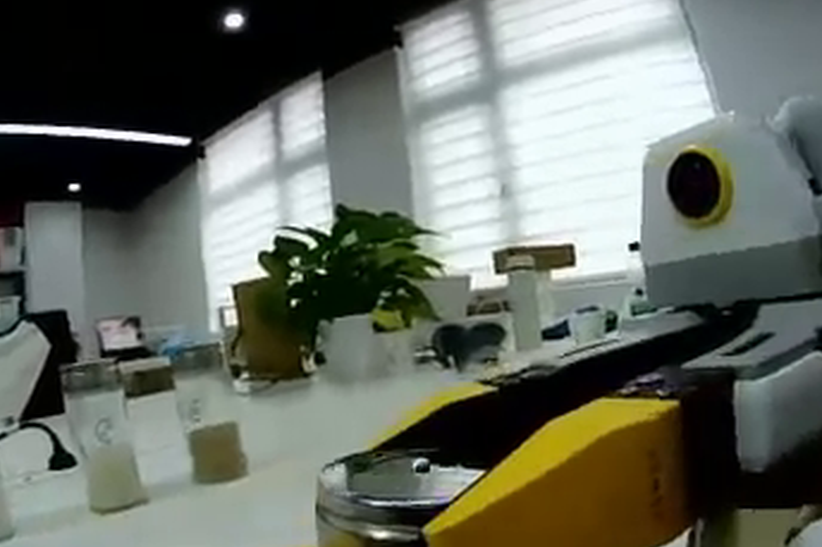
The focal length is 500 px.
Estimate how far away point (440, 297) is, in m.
1.50
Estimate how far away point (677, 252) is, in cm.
15.5
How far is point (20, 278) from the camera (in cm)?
366.5
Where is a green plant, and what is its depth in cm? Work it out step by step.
Position in the image: (354, 268)
Opposite edges: (279, 293), (421, 250)
Apparent size = √((421 − 279)² + (293 − 250)²) = 148 px
Physical size ≈ 30.7 cm
Depth = focal length × physical size ÷ apparent size = 500 × 30.7 ÷ 148 = 103.7 cm
